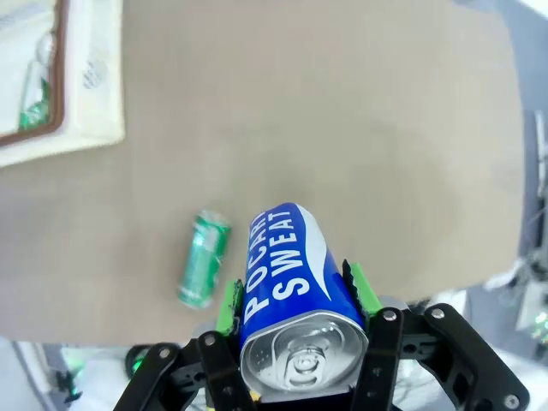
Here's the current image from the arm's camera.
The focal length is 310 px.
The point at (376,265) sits 52cm from the camera.
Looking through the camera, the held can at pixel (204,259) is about 42cm away.
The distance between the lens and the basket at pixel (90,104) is 29cm.
